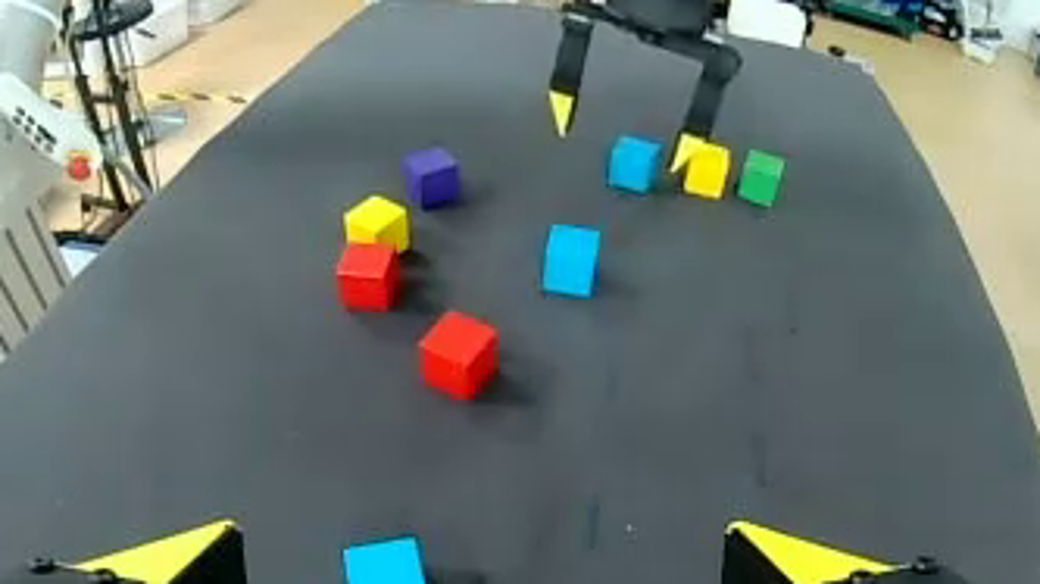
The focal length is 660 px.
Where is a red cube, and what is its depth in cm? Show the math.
Pixel: (463, 348)
Opposite edges: (423, 338), (496, 374)
Apparent span = √((496 − 423)² + (374 − 338)²) = 81 px
True span ≈ 4.3 cm
Depth = focal length × true span / apparent span = 660 × 4.3 / 81 = 35.0 cm
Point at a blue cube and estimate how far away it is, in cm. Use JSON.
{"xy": [385, 573], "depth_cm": 24.4}
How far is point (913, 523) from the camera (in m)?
0.288
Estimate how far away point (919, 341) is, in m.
0.386
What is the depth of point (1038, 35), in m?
3.372
